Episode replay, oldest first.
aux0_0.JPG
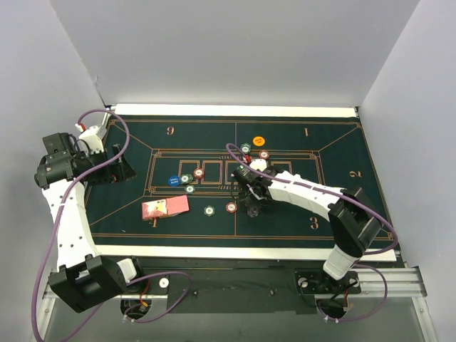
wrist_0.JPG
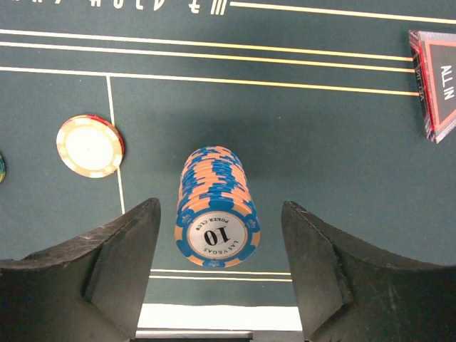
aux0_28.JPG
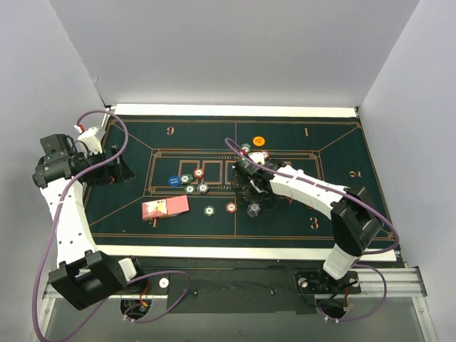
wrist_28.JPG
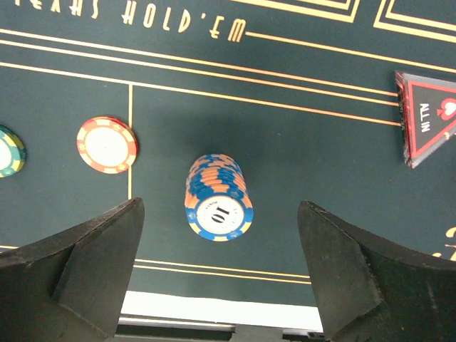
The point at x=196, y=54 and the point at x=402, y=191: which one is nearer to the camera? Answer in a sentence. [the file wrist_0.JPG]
That's the point at x=196, y=54.

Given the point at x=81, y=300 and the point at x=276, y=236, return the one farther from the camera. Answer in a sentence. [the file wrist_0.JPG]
I think the point at x=276, y=236.

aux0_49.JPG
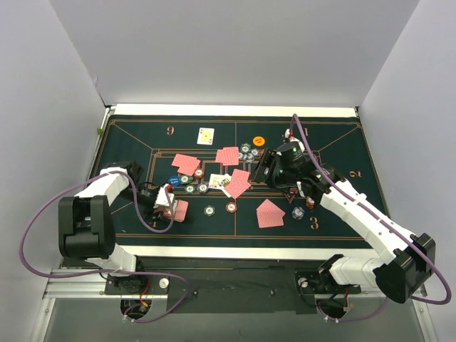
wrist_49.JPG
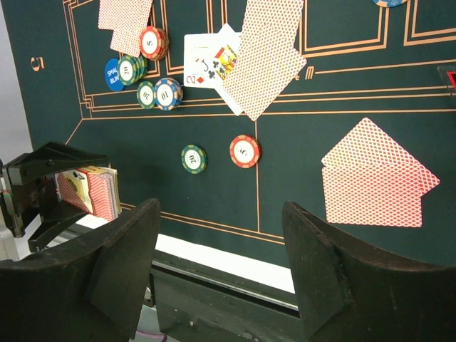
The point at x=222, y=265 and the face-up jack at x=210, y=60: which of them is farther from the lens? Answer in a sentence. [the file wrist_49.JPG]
The point at x=222, y=265 is the farther one.

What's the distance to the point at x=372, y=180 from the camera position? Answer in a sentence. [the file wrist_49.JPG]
The depth is 27.6 cm.

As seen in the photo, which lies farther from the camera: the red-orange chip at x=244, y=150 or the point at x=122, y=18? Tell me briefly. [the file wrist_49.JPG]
The point at x=122, y=18, I'd say.

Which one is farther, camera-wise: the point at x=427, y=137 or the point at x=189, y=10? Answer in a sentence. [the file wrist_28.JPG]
The point at x=427, y=137 is more distant.

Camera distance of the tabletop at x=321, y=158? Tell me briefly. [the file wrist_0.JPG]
Looks like 18.7 cm.

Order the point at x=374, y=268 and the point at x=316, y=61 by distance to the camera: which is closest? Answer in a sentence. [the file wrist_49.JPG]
That's the point at x=374, y=268.

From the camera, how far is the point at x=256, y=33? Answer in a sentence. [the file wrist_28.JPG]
That's 16.8 cm.

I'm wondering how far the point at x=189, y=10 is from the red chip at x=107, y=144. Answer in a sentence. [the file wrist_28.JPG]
The distance is about 10.0 cm.

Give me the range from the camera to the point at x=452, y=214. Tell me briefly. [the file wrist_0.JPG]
Maybe 21.0 cm.

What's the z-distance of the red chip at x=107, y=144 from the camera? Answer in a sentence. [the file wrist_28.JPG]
I'd say 19.0 cm.

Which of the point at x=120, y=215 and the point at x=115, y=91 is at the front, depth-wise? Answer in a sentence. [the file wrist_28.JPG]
The point at x=120, y=215 sits closer.

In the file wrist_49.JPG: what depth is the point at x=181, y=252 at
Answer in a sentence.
That's 44.9 cm.

